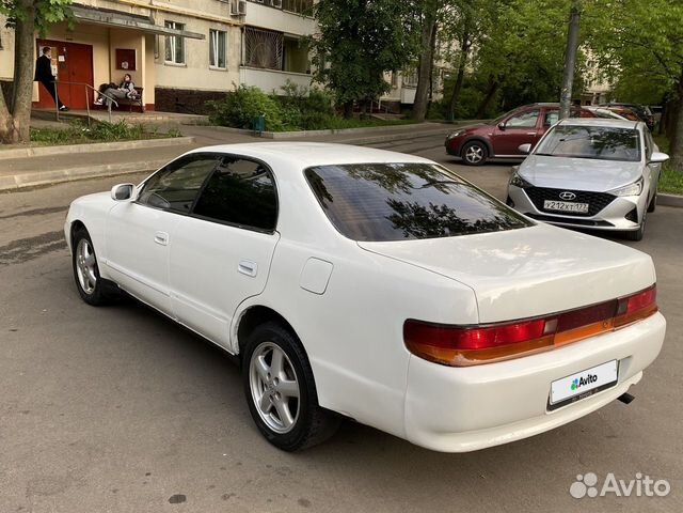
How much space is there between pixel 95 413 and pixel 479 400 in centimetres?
225

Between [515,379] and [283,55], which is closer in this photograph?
[515,379]

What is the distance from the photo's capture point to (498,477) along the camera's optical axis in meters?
3.12

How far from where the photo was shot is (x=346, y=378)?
281 cm

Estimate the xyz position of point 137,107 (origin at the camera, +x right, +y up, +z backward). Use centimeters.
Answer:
(-733, 534, -2273)

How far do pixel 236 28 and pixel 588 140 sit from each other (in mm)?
21328

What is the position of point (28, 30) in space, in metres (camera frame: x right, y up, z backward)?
(-6.55, 4.72, -13.26)

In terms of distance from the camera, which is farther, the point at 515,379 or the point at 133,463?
the point at 133,463

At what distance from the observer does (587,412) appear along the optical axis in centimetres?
294

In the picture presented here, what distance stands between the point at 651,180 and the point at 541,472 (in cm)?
761

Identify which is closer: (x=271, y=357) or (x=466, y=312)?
(x=466, y=312)

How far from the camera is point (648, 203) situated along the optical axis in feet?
31.1

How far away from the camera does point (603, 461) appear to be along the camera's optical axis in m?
3.30

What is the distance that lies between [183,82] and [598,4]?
16637 mm

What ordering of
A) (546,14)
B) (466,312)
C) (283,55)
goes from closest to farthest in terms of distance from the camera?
1. (466,312)
2. (546,14)
3. (283,55)

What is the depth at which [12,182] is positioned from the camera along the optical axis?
35.2ft

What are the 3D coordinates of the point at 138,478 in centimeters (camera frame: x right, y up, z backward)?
(-96, -105, -300)

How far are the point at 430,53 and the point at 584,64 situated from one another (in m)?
7.62

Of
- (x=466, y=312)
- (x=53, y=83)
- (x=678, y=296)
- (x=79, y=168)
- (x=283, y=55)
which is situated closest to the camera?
(x=466, y=312)

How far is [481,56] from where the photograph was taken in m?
35.9

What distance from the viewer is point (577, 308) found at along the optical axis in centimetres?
281

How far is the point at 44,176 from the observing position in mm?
11375

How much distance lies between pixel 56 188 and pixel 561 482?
33.3 feet
